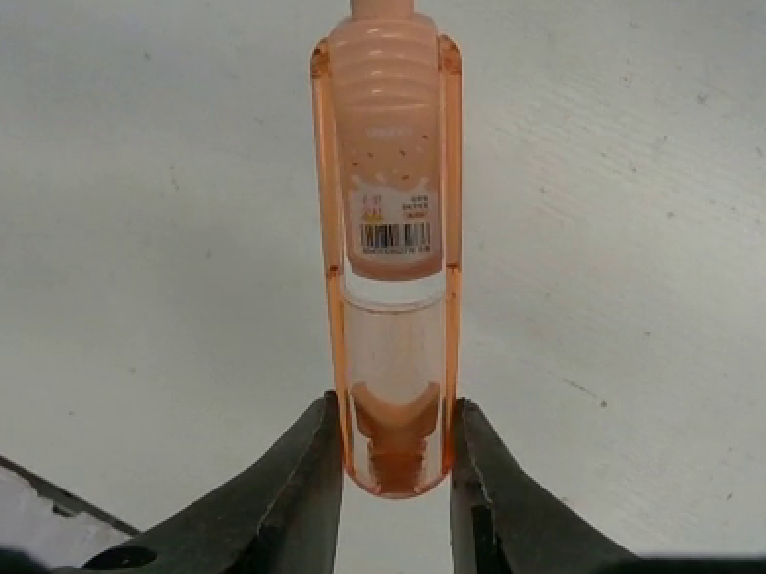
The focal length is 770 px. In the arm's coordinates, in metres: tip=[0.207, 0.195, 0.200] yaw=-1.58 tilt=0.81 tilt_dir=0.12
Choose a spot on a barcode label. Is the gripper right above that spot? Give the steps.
Barcode label: at (380, 236)
Where the gripper would land: (398, 421)
Offset right in the image ≈ 0.000 m
Offset up in the image ≈ 0.035 m
Image right, in the arm's axes = (cos(yaw), sin(yaw)) = (cos(-1.58), sin(-1.58)) = (-0.009, -1.000)
Image up, in the arm's axes = (-sin(yaw), cos(yaw)) = (1.000, -0.009)
Move = offset right · image right + offset up · image up = 0.000 · (-0.009, -1.000) + 0.035 · (1.000, -0.009) = (0.035, 0.000) m
Goal = tip + move = (0.207, 0.195) + (0.035, 0.000) = (0.242, 0.195) m
Length of the move = √(0.035² + 0.000²) = 0.035 m
Lined up (within 0.02 m)? 0.035 ≥ 0.02, so no
